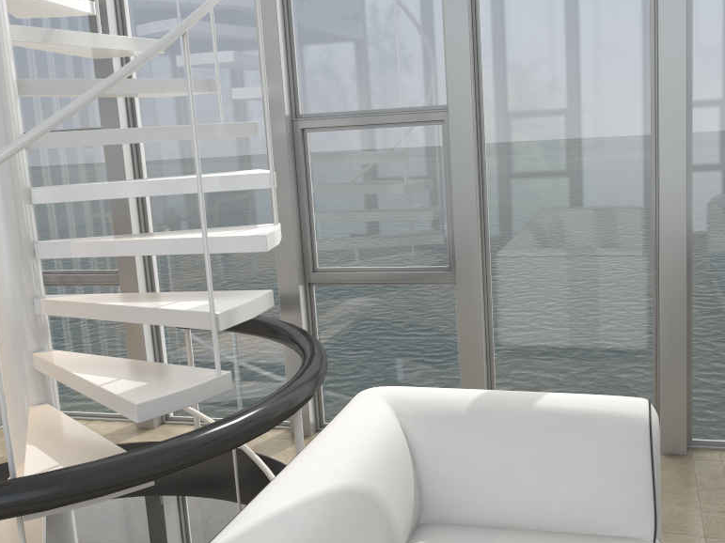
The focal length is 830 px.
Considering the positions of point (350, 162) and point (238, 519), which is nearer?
point (238, 519)

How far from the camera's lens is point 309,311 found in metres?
4.27

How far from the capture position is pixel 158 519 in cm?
470

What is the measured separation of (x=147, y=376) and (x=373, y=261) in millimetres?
1650

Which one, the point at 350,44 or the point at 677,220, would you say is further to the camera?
the point at 350,44

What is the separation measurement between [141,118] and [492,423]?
2.77 meters

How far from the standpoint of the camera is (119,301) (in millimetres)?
2965

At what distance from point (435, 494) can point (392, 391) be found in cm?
35

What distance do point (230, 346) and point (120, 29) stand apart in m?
1.73

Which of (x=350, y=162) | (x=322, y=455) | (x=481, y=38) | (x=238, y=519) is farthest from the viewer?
(x=350, y=162)

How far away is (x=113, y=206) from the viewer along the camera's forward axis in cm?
442

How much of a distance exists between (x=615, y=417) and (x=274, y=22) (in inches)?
99.3

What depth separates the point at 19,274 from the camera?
10.1 ft

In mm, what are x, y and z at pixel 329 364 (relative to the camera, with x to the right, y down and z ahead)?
(-169, 478, 4322)

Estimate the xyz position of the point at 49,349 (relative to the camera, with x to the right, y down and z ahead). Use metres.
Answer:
(-1.17, 0.29, 3.17)

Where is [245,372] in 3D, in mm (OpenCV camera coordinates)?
(-620, 539, 4484)

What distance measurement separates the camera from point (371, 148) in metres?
4.04

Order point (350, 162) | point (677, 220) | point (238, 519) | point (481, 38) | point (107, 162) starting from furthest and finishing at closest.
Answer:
point (107, 162) > point (350, 162) > point (481, 38) > point (677, 220) > point (238, 519)

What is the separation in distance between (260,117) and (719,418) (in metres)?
2.62

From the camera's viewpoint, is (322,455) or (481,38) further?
(481,38)

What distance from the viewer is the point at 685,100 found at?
3450 millimetres

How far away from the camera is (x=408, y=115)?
392 centimetres

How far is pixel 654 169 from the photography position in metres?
3.64
